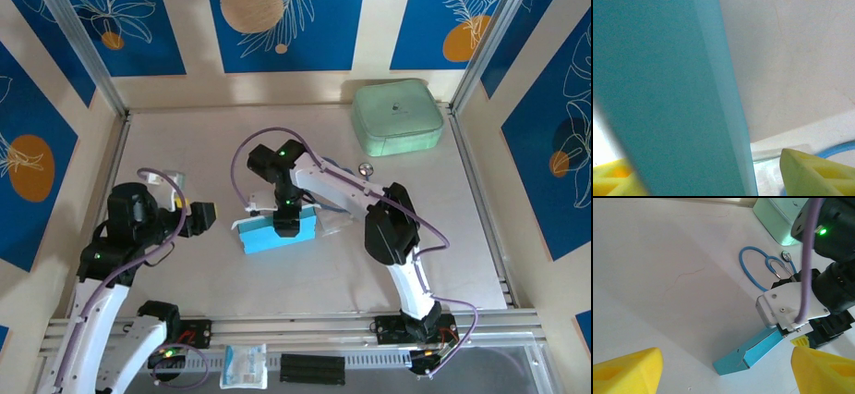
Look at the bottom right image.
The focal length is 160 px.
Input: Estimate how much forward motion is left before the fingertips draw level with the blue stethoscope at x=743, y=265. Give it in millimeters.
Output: The remaining forward travel before the fingers are even with the blue stethoscope at x=743, y=265 is 399 mm.
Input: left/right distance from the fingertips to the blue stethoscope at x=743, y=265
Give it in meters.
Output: To line the gripper up with the blue stethoscope at x=743, y=265, it needs to move 0.053 m right.
